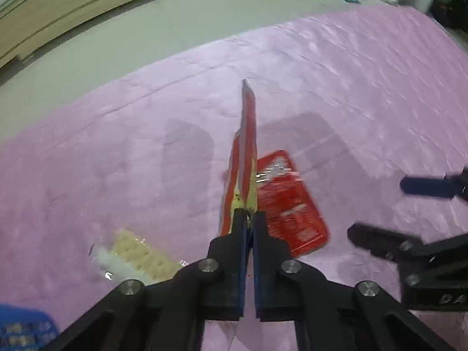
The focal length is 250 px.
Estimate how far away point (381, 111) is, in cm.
26.2
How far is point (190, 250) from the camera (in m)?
0.189
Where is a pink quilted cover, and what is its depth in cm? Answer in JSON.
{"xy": [370, 96], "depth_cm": 27.1}
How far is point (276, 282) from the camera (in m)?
0.074
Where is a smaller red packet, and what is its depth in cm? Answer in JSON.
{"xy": [295, 220], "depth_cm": 18.8}
